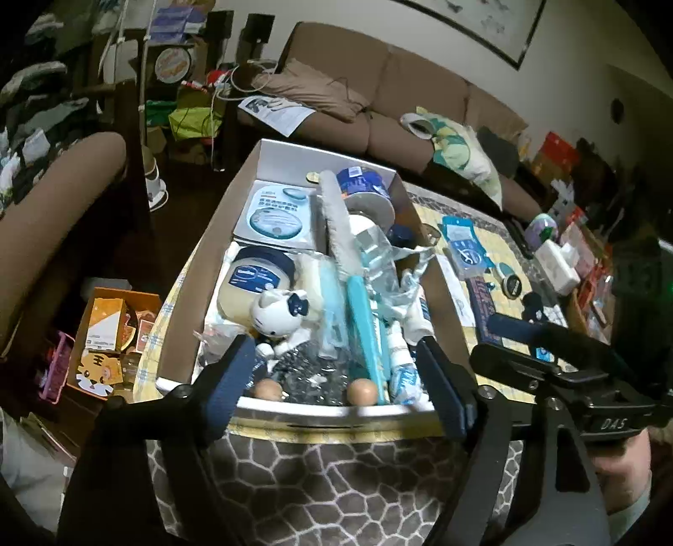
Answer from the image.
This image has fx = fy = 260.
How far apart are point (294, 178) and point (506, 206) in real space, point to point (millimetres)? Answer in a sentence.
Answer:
Point (294, 178) and point (506, 206) sit about 1305 mm from each other.
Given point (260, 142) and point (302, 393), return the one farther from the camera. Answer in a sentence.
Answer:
Between point (260, 142) and point (302, 393), the one lying at greater depth is point (260, 142).
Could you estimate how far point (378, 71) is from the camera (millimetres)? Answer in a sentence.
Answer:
The scene depth at point (378, 71) is 1220 mm.
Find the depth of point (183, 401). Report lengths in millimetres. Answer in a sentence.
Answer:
The range from the camera to point (183, 401) is 67 mm.
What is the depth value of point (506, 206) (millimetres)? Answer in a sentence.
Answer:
The depth of point (506, 206) is 1204 mm.
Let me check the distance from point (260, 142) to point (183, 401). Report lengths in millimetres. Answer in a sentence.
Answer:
Taking depth into account, point (260, 142) and point (183, 401) are 409 mm apart.
